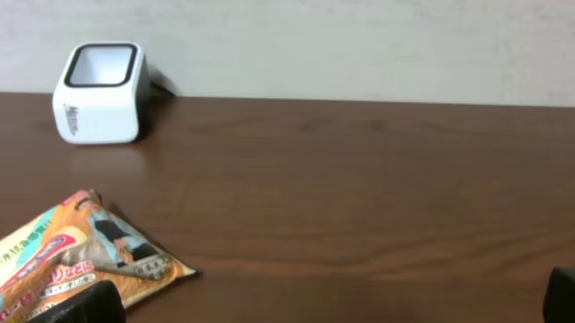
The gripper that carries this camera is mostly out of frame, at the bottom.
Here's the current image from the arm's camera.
From the fingertips, the distance to the snack bag @ (78, 247) comes to 252 millimetres.
